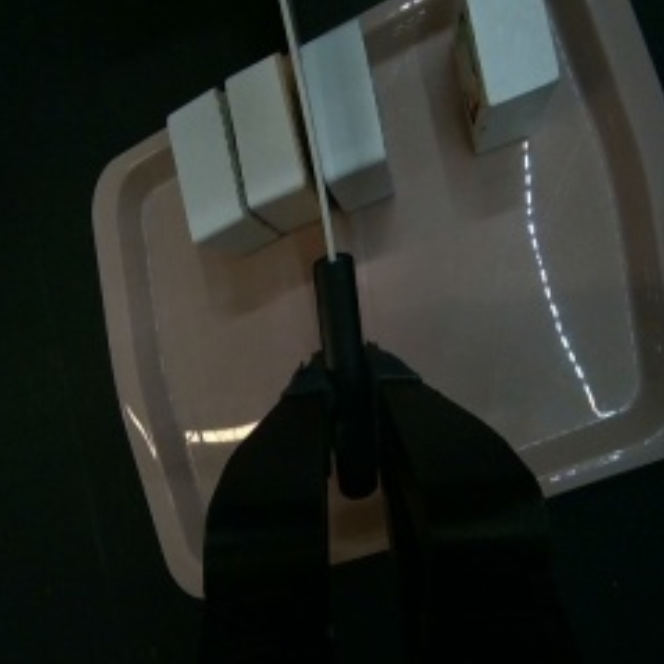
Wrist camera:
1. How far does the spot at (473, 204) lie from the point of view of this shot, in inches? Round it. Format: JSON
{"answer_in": 7}
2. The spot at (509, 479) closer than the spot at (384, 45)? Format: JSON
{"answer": true}
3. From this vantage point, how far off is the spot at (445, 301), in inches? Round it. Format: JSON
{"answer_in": 7}
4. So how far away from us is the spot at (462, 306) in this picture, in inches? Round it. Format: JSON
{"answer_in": 7}
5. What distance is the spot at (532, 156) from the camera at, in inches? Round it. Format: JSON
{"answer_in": 7}
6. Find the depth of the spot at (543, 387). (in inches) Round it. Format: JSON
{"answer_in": 7}
